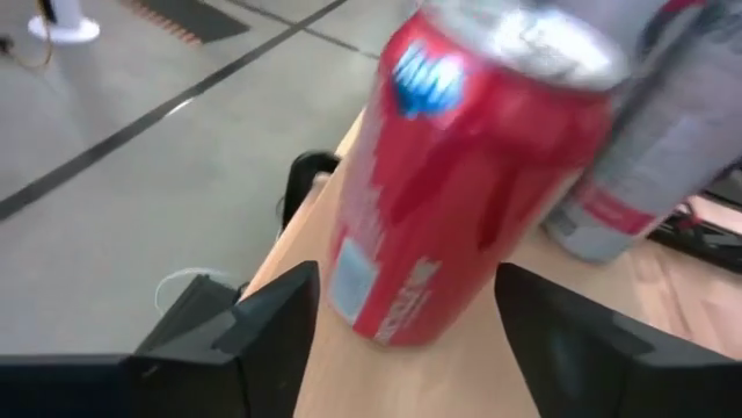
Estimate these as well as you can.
Question: What left/right and up/down correction puts the red Fanta can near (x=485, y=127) dead ahead of the jaws?
Answer: 0.017 m to the right, 0.044 m up.

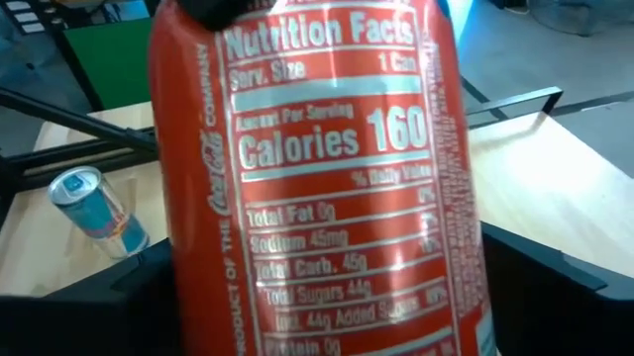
Question: What left/right and up/down correction puts the red can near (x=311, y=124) dead ahead of the jaws?
Answer: 0.011 m to the left, 0.045 m up.

